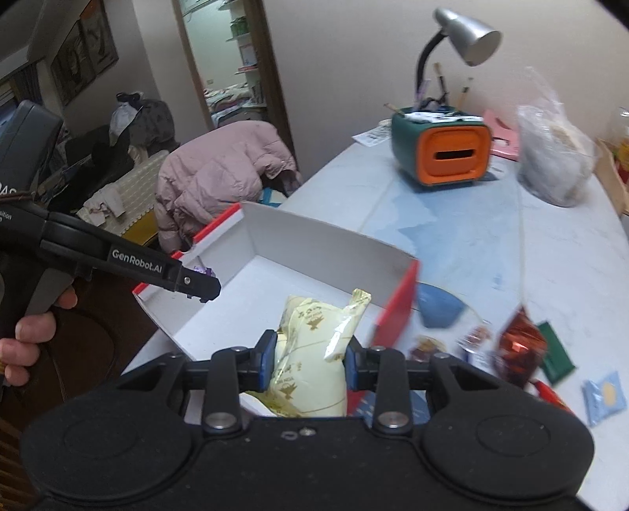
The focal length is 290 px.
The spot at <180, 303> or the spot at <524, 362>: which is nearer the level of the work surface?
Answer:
The spot at <180, 303>
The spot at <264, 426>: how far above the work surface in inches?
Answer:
Approx. 10.2 inches
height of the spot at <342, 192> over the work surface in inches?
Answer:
Approx. 0.0 inches
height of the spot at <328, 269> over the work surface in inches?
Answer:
Approx. 1.2 inches
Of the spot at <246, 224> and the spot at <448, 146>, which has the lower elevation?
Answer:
The spot at <246, 224>
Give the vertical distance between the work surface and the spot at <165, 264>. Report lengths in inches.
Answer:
Approx. 8.8 inches
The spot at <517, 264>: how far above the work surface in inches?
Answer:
Approx. 0.0 inches
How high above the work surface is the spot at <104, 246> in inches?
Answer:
Approx. 10.1 inches
